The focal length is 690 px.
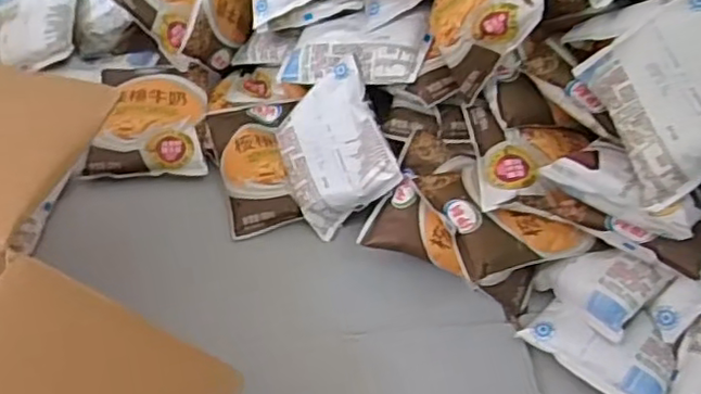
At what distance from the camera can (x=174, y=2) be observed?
1.999 ft

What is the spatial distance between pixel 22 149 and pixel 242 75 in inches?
10.48

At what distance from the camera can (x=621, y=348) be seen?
430mm

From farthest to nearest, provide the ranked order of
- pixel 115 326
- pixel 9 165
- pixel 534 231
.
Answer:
pixel 534 231 > pixel 9 165 > pixel 115 326

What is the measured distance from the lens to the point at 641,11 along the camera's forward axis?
460 mm

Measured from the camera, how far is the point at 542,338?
0.452 metres

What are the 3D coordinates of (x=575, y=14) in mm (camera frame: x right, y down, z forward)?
(164, -132, 507)

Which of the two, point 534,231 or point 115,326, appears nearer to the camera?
point 115,326

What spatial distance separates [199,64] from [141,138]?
85 mm

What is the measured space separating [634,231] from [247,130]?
0.305m

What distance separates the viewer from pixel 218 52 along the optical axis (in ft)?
2.043

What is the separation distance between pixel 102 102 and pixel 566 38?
31.7cm

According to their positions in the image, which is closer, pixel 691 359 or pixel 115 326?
pixel 115 326

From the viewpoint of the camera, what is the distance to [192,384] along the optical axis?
1.110 ft

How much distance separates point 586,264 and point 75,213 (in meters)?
0.383

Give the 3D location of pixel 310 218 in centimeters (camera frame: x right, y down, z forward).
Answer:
(-3.0, 1.7, 52.8)

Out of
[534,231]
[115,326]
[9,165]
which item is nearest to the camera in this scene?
[115,326]

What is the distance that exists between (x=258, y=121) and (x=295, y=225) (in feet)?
0.348

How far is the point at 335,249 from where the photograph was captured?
0.506 m

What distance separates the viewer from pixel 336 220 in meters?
0.533

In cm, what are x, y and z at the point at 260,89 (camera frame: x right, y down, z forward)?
(-7.9, -9.4, 61.9)

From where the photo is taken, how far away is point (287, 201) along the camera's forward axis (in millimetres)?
536

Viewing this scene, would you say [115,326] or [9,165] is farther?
[9,165]
